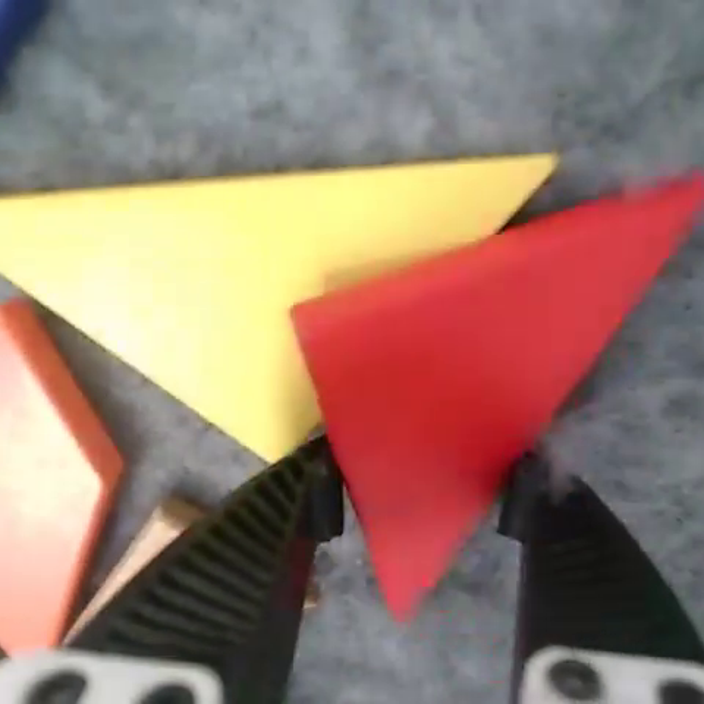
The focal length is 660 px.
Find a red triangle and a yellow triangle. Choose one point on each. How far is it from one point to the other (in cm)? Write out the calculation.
Red triangle: pixel (443, 363), depth ≈ 10.6 cm
Yellow triangle: pixel (184, 275), depth ≈ 10.8 cm
Offset across the image ≈ 4.4 cm
Depth offset = 10.8 - 10.6 = 0.2 cm
Distance = √(offset across the image² + depth offset²) = √(4.4² + 0.2²) = 4.4 cm
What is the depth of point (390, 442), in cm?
11.0
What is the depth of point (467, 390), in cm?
10.9
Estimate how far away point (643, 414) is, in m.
0.119
